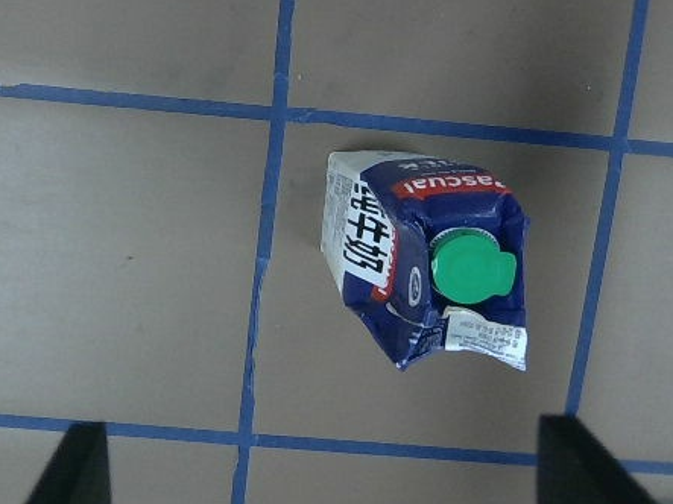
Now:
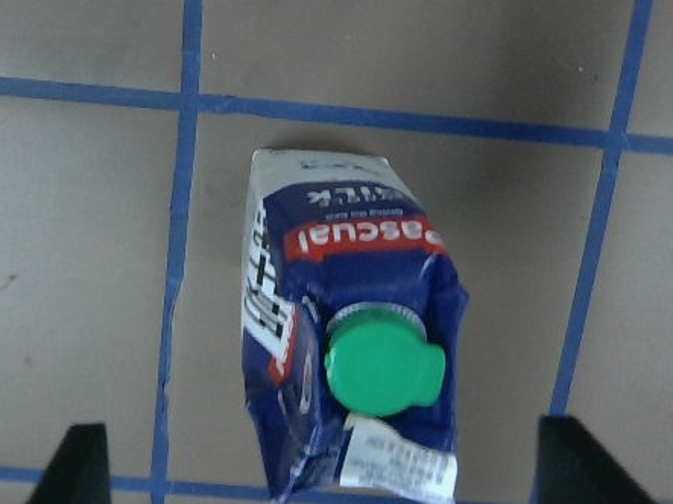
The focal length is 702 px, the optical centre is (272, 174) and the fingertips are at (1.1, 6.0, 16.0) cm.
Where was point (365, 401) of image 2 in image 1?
[459, 293]
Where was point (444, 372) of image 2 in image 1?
[515, 270]
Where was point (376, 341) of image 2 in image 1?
[467, 250]
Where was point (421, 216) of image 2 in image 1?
[489, 173]
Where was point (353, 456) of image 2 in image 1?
[452, 332]
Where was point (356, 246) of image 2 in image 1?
[447, 189]
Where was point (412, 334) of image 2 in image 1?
[492, 245]
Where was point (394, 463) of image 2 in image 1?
[482, 336]
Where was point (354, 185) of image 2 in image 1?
[433, 160]
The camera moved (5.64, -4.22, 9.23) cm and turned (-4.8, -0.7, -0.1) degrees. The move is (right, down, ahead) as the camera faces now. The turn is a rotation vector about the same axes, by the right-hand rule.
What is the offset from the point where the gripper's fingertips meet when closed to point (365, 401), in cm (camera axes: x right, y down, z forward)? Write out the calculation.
In image 1: (459, 293)
Lens distortion: small
With the camera's turn undone = (459, 293) rotated by (4.8, 0.7, 0.1) degrees = (466, 234)
Disparity in y = 234 - 401 = -167 px
Pixels from centre = 234 - 174 = 60 px
Depth = (focal length · move down - pixels from centre · move ahead) / disparity = (702 · (-4.22) - 60 · 9.23) / (-167) = (-2962.44 - 553.8) / (-167) = -3516.24 / (-167) = 21.1 cm
Right of the camera = (x - centre x) · depth / focal length = (365 - 272) · 21.1 / 702 = 2.8 cm
Down from the camera = (y - centre y) · depth / focal length = (401 - 174) · 21.1 / 702 = 6.8 cm
From the fingertips = (right, down, depth) - fingertips = (2.8, 6.8, 21.1) - (1.1, 6.0, 16.0) = (1.7, 0.8, 5.1) cm
Would the fingertips close on that exact spot? no
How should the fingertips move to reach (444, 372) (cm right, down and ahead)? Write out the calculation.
In image 1: (515, 270)
Lens distortion: small
With the camera's turn undone = (515, 270) rotated by (4.8, 0.7, 0.1) degrees = (523, 211)
Disparity in y = 211 - 372 = -161 px
Pixels from centre = 211 - 174 = 37 px
Depth = (focal length · move down - pixels from centre · move ahead) / disparity = (702 · (-4.22) - 37 · 9.23) / (-161) = (-2962.44 - 341.51) / (-161) = -3303.95 / (-161) = 20.5 cm
Right of the camera = (x - centre x) · depth / focal length = (444 - 272) · 20.5 / 702 = 5.0 cm
Down from the camera = (y - centre y) · depth / focal length = (372 - 174) · 20.5 / 702 = 5.8 cm
From the fingertips = (right, down, depth) - fingertips = (5.0, 5.8, 20.5) - (1.1, 6.0, 16.0) = (3.9, -0.2, 4.5) cm
Would the fingertips close on that exact spot? no
